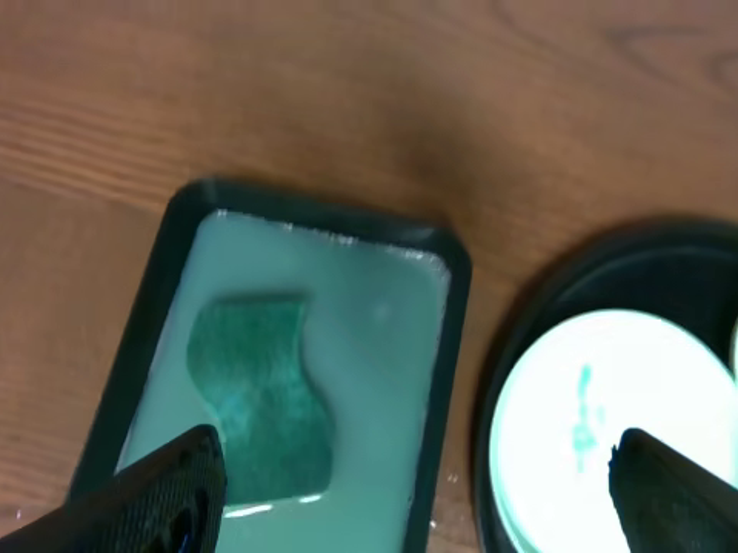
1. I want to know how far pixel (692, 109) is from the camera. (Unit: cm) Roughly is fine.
40 cm, roughly.
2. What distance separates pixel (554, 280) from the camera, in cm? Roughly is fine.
Close to 33 cm.
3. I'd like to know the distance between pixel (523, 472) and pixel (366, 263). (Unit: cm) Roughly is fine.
Close to 17 cm.
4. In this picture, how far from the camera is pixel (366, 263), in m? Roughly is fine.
0.34 m from the camera.
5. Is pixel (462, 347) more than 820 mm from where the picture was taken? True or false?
False.
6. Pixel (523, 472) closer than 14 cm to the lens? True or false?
False.
